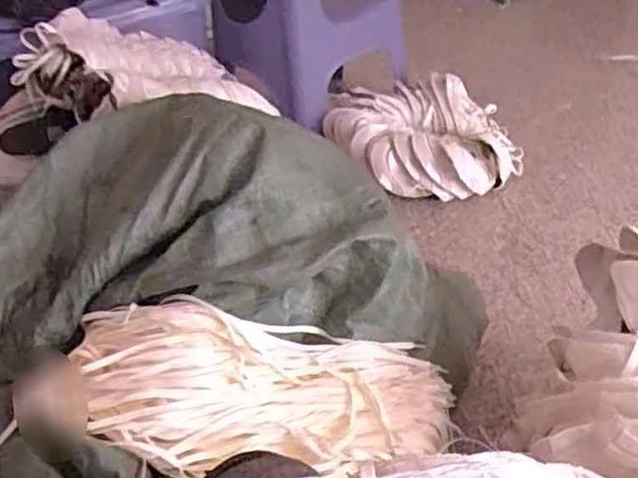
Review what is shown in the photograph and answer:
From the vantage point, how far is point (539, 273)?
1.21 meters

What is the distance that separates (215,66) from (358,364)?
676mm

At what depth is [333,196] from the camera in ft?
2.71

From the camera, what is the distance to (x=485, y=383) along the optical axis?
3.499ft

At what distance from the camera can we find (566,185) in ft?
4.54

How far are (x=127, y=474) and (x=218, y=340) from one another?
163 millimetres

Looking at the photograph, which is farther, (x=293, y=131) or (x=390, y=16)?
(x=390, y=16)

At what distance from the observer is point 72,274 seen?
878 millimetres

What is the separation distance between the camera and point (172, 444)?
0.74 meters

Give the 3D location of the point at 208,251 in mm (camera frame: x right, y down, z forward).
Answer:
(-127, 15, 796)

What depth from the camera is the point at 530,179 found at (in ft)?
4.58

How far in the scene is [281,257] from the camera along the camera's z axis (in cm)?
78.7

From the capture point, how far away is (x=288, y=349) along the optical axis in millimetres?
794

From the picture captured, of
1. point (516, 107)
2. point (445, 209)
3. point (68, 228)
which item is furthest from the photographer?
point (516, 107)

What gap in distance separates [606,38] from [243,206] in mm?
1439

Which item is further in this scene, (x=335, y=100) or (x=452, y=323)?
(x=335, y=100)

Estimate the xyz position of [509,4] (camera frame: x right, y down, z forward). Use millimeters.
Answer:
(558, -688, 1908)

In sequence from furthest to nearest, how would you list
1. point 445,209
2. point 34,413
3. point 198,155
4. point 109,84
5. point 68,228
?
point 445,209, point 109,84, point 68,228, point 198,155, point 34,413

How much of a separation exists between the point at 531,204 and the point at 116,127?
808 millimetres

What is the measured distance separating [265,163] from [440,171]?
0.60 meters

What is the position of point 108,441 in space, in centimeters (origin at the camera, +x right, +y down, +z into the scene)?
(-21.5, 21.0, 71.8)

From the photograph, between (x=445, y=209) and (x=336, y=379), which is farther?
(x=445, y=209)

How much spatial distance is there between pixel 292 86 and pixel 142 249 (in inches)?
30.50
